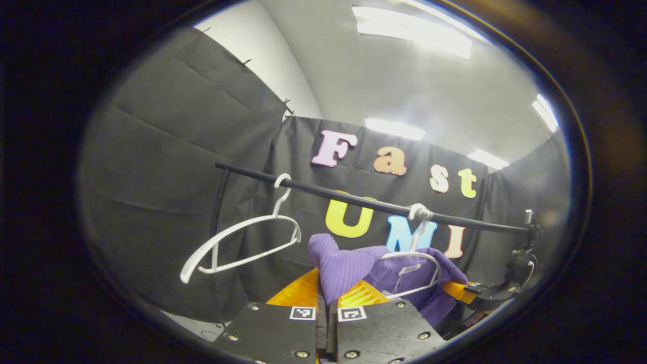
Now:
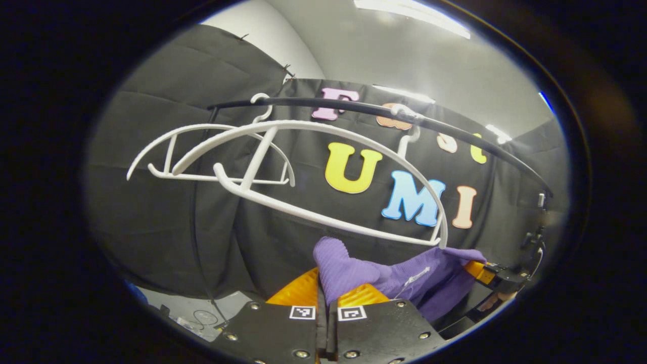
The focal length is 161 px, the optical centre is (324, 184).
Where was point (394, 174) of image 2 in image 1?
[390, 218]
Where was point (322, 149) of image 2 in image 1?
[321, 197]
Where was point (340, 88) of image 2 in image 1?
[339, 130]
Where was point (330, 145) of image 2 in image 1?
hidden
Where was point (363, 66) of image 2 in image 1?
[357, 100]
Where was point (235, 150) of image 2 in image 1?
[237, 194]
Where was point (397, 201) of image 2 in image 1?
[393, 243]
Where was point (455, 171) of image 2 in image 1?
[446, 208]
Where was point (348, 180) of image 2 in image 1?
[347, 225]
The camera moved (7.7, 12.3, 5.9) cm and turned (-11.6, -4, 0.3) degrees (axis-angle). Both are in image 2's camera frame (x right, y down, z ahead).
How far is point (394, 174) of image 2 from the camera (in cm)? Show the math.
Same point in image 1: (390, 218)
Lens distortion: too large to triangulate
Depth ≈ 90.7 cm
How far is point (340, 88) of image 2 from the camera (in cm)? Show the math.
Same point in image 1: (339, 130)
Lens distortion: too large to triangulate
Depth ≈ 110.0 cm
